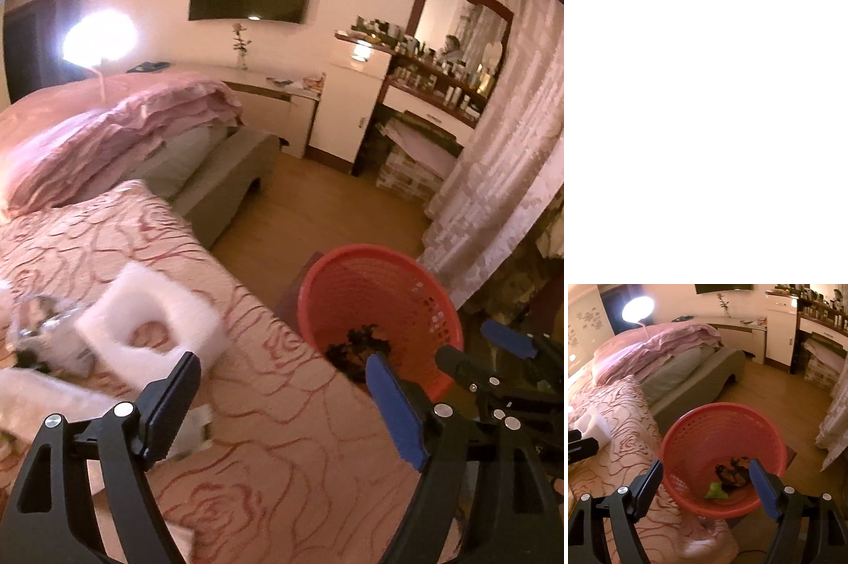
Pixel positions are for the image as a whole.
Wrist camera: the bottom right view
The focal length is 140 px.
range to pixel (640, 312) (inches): 24.5
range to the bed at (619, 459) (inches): 6.8
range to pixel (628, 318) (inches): 24.5
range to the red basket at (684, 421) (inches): 10.6
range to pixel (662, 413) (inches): 29.9
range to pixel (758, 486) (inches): 3.6
